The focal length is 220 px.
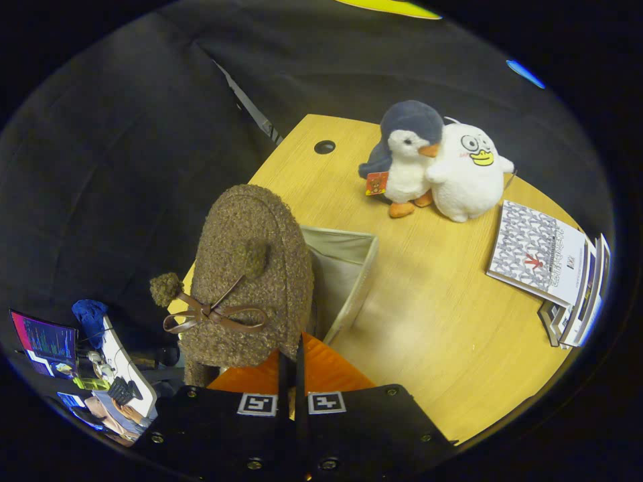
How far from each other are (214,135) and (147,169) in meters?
0.299

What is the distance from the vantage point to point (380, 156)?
1.083 feet

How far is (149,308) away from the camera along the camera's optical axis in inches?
31.75

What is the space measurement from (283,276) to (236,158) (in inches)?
35.39

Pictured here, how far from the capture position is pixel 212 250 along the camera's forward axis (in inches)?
5.14

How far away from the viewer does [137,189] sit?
1.799 feet

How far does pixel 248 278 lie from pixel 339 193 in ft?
1.276

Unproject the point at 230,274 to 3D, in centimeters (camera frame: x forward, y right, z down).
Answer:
(12.1, -5.4, 2.2)

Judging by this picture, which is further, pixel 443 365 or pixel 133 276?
pixel 133 276

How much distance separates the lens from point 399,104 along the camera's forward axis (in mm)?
239

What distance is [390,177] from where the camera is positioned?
0.336 meters

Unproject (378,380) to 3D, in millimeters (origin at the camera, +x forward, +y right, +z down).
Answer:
(314, 114, 287)

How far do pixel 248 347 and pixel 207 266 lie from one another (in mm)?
64

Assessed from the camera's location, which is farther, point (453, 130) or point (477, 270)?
point (477, 270)

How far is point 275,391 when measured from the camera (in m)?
0.070

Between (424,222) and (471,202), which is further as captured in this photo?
(424,222)

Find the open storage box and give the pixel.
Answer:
(355, 277)

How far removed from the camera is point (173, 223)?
29.83 inches

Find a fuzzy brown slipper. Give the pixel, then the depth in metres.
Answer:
(251, 281), 0.120 metres
